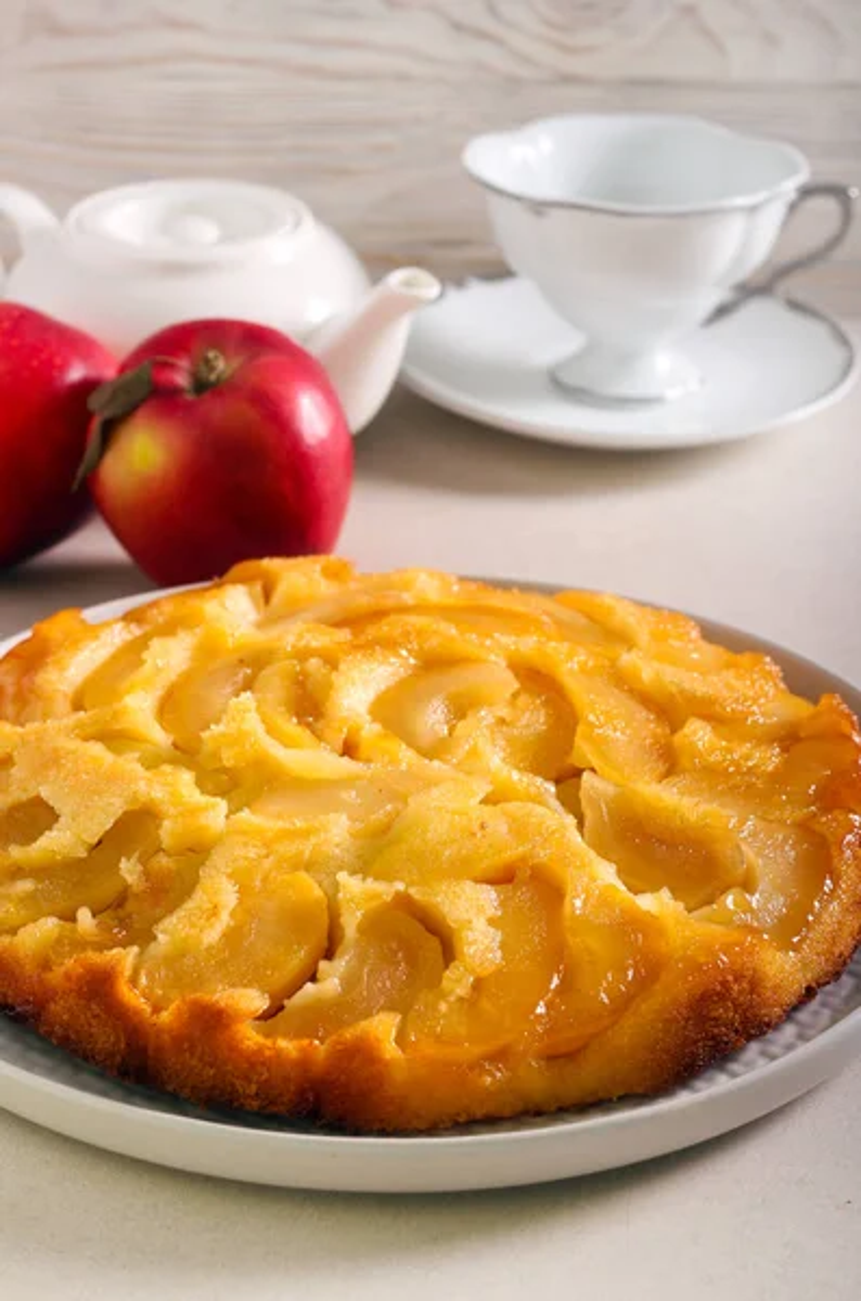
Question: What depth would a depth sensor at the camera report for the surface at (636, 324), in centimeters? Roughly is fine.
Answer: 87

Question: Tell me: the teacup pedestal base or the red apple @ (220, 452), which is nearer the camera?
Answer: red apple

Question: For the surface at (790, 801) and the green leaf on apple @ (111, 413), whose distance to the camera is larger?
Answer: green leaf on apple @ (111, 413)

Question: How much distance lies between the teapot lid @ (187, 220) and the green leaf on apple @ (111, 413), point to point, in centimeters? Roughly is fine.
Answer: 12

